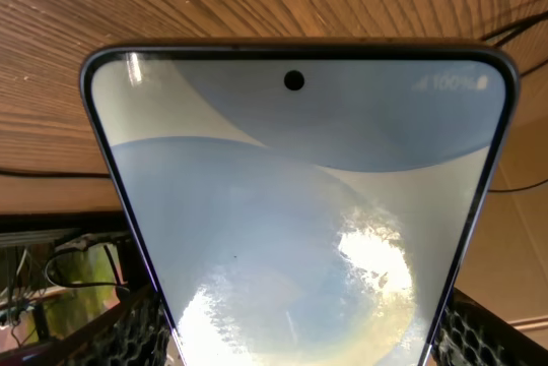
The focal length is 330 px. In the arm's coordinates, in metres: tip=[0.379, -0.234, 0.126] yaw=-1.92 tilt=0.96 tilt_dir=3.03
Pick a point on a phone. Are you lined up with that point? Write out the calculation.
Phone: pixel (301, 154)
Spot straight below the gripper: (305, 300)
Gap right in the picture: about 0.009 m
Gap up in the picture: about 0.035 m
Picture right, in the arm's axes = (cos(yaw), sin(yaw)) = (cos(-1.92), sin(-1.92)) = (-0.342, -0.940)
Picture up, in the arm's axes = (-sin(yaw), cos(yaw)) = (0.940, -0.342)
Move = gap right * picture right + gap up * picture up = 0.009 * (-0.342, -0.940) + 0.035 * (0.940, -0.342) = (0.030, -0.020) m
Goal = tip + move = (0.379, -0.234) + (0.030, -0.020) = (0.409, -0.254) m
Distance to move = sqrt(0.030^2 + (-0.020)^2) = 0.036 m
Lined up (within 0.02 m)? 0.036 >= 0.02, so no
